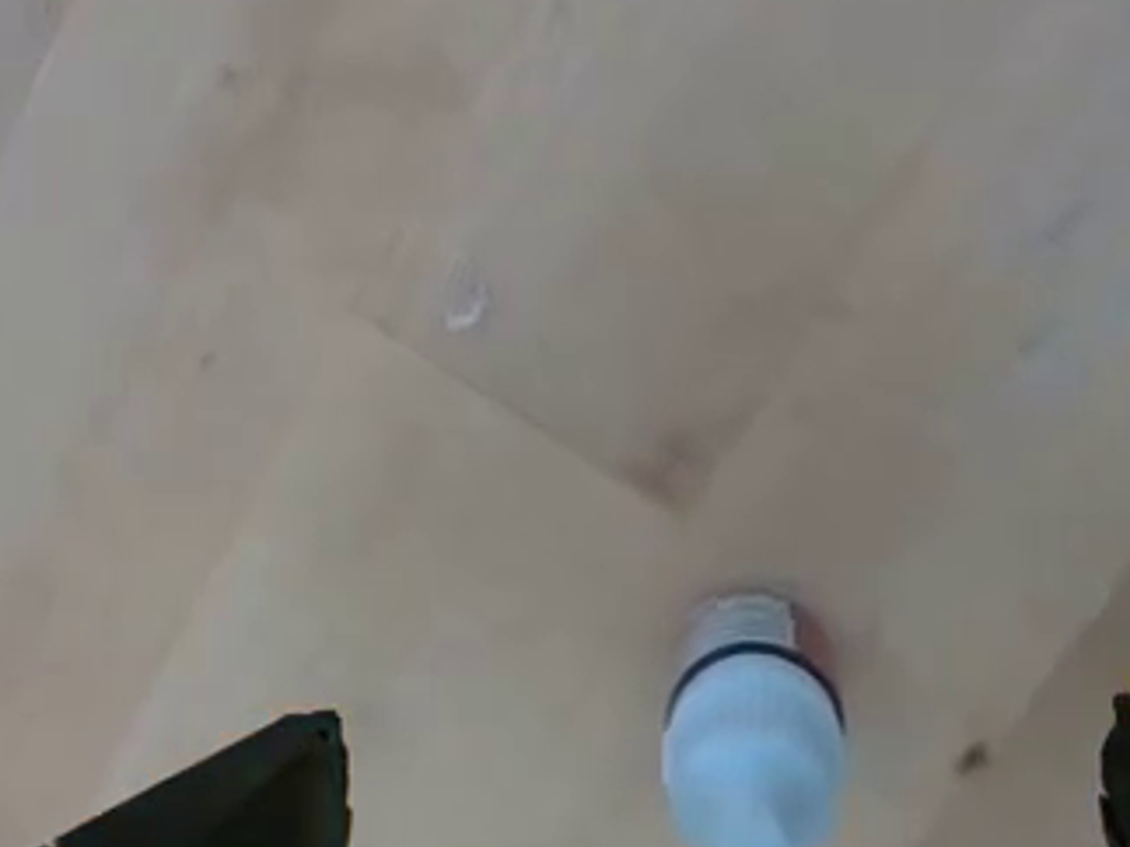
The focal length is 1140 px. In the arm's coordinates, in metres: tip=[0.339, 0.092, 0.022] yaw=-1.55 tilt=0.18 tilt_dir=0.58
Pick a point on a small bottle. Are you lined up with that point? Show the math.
Small bottle: at (746, 726)
Spot straight below the gripper: (719, 729)
Error right in the picture ≈ 0.003 m
Error up in the picture ≈ 0.003 m
Picture right, in the arm's axes = (cos(yaw), sin(yaw)) = (cos(-1.55), sin(-1.55)) = (0.021, -1.000)
Picture up, in the arm's axes = (-sin(yaw), cos(yaw)) = (1.000, 0.021)
Move = error right × picture right + error up × picture up = 0.003 × (0.021, -1.000) + 0.003 × (1.000, 0.021) = (0.003, -0.003) m
New position = tip + move = (0.339, 0.092) + (0.003, -0.003) = (0.342, 0.089) m
Length of the move = √(0.003² + (-0.003)²) = 0.004 m
Lined up (within 0.02 m)? 0.004 < 0.02, so yes
